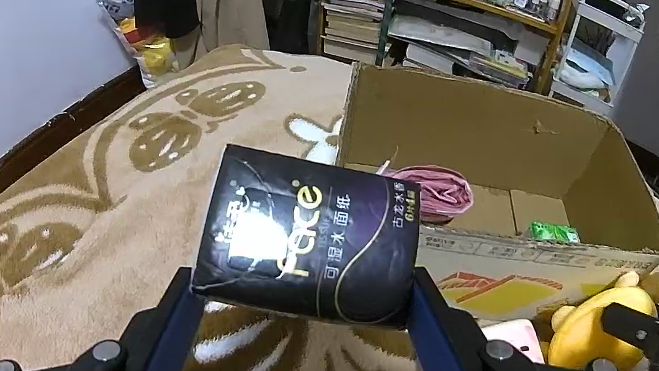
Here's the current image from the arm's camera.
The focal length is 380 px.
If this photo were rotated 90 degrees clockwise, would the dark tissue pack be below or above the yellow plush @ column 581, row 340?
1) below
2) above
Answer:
2
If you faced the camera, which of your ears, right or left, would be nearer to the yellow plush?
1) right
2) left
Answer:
2
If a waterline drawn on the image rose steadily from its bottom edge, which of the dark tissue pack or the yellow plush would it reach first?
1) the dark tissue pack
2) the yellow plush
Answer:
2
